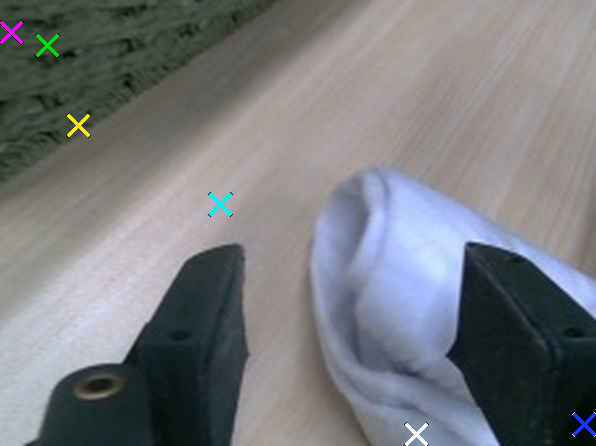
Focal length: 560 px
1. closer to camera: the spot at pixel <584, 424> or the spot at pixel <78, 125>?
the spot at pixel <584, 424>
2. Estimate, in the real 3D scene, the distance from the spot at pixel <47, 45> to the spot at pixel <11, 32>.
about 1.2 centimeters
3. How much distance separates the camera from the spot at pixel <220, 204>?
about 16.7 centimeters
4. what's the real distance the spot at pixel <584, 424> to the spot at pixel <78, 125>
about 14.0 centimeters
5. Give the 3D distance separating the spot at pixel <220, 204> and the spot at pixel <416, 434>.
about 8.4 centimeters
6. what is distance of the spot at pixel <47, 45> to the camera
about 12.6 centimeters
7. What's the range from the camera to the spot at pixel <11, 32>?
about 11.4 centimeters
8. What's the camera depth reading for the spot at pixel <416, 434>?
about 13.2 centimeters
